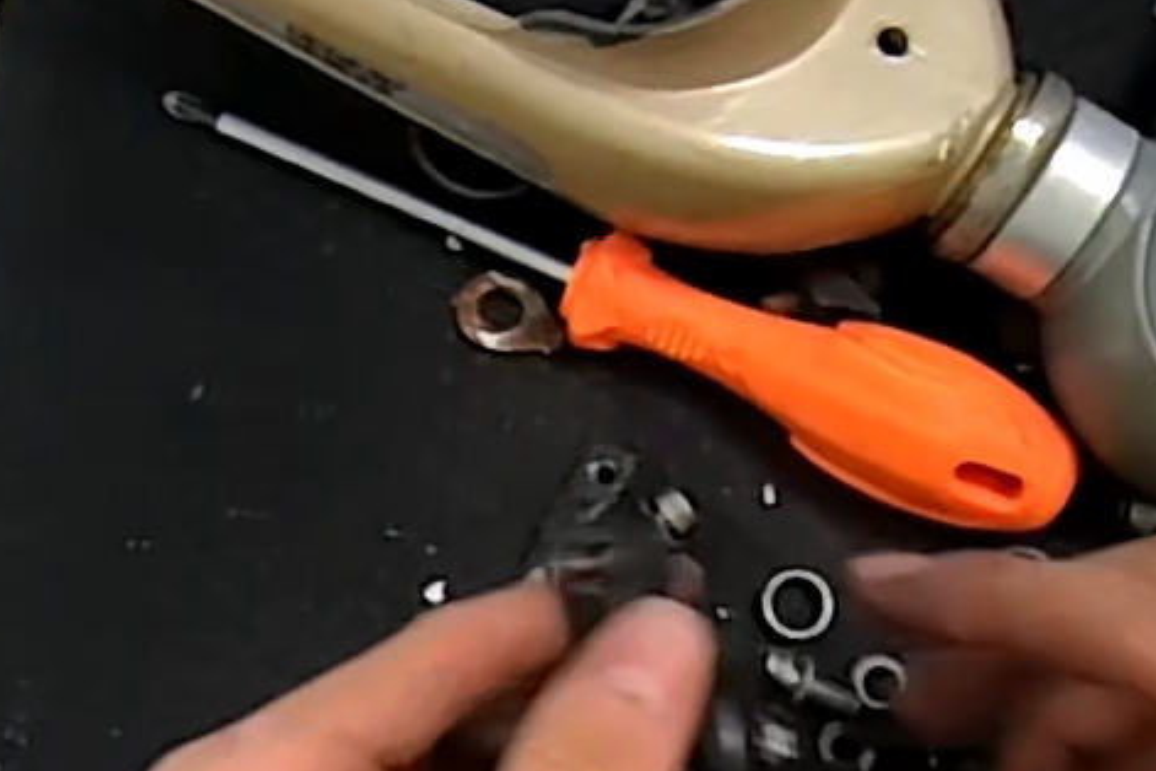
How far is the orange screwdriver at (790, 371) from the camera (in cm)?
29.7
